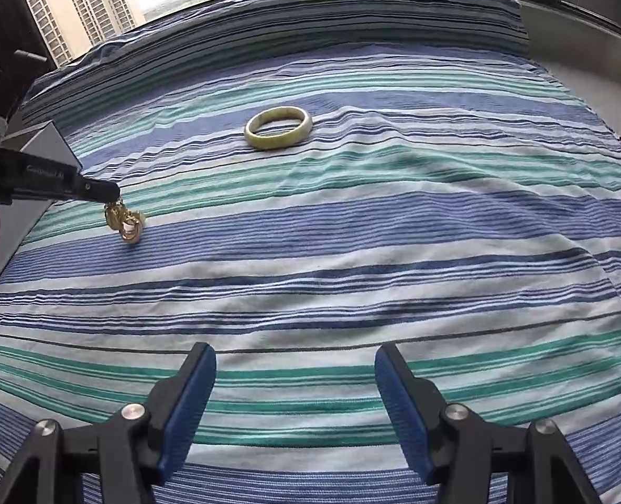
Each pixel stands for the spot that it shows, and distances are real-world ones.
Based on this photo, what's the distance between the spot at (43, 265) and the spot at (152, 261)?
In the real scene, the spot at (43, 265) and the spot at (152, 261) are separated by 6.9 inches, point to point.

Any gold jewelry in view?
Yes.

